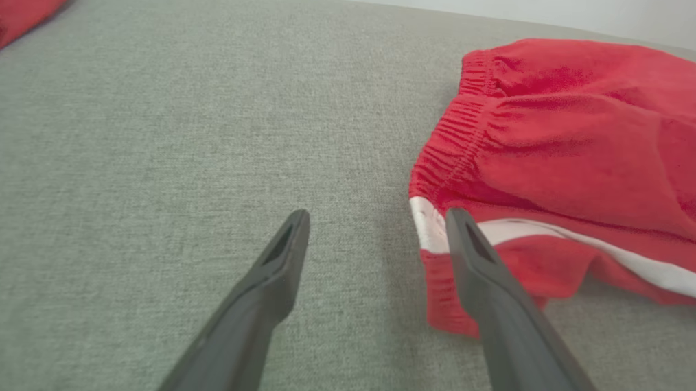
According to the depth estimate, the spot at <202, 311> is 126mm from the camera.
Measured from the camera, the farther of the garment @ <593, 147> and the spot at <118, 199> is the spot at <118, 199>.
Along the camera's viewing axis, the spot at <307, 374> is 117mm out.
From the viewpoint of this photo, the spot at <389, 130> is 196mm away.
